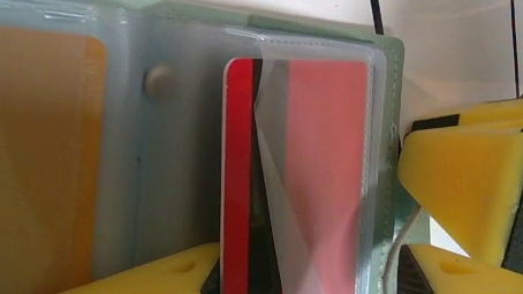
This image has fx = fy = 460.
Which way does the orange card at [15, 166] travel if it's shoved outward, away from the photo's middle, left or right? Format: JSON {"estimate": "left"}
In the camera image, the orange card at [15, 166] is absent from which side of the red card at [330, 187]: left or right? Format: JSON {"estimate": "right"}
